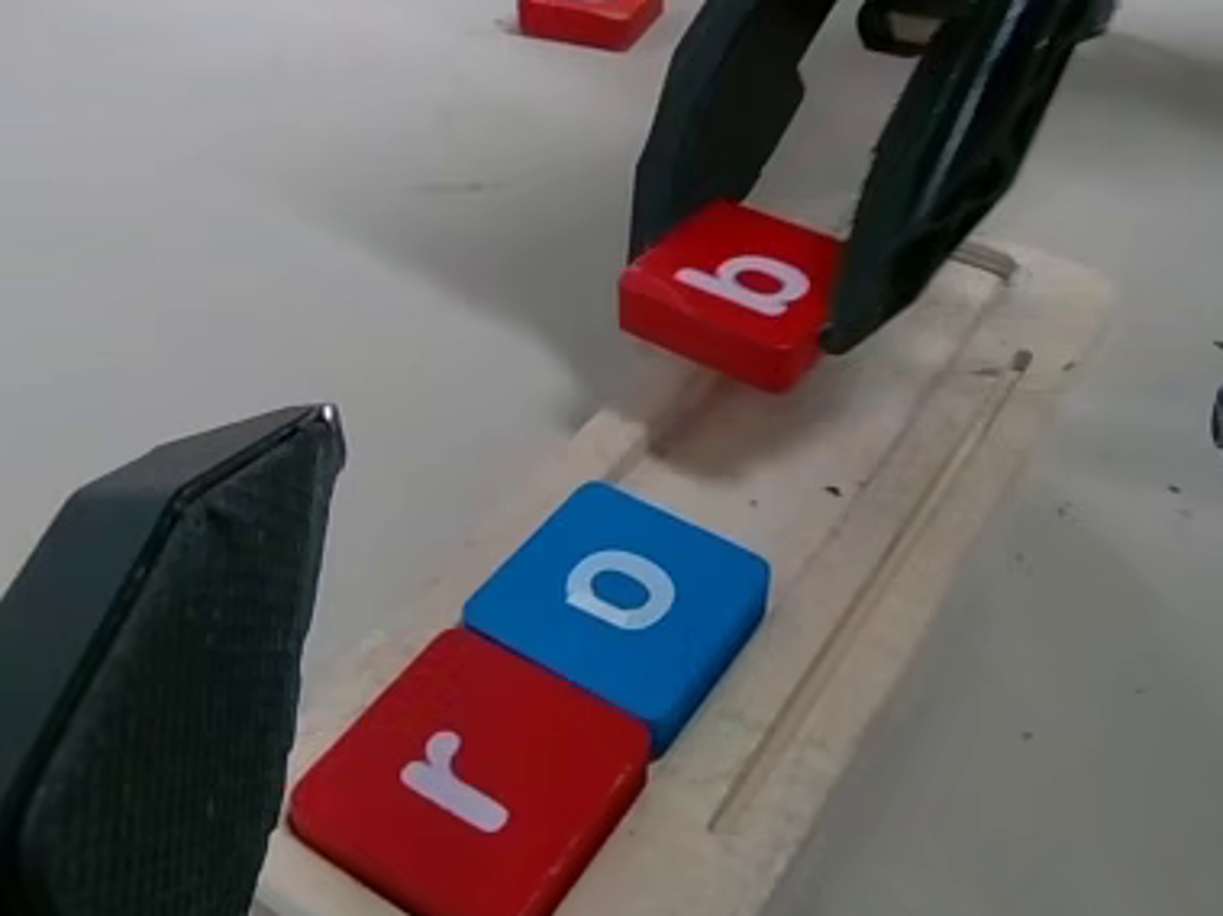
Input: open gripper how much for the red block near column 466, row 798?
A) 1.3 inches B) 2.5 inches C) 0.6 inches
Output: A)
